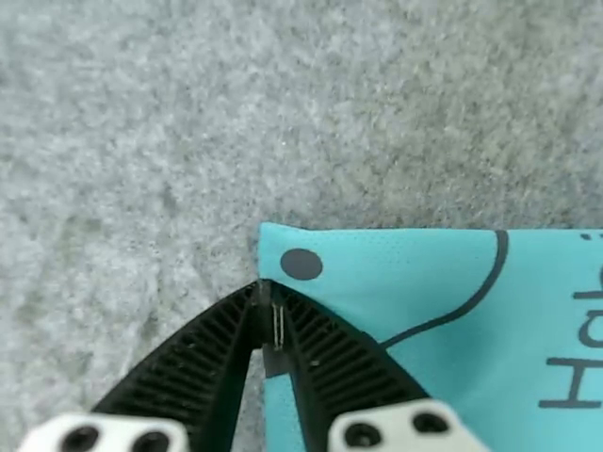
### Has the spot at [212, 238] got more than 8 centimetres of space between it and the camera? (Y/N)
Y

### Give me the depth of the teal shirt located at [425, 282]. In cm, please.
14.6 centimetres

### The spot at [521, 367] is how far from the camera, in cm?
14.6 centimetres

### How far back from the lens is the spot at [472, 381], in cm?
14.9 centimetres

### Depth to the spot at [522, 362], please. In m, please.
0.146 metres

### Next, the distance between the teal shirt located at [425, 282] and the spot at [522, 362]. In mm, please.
43 millimetres

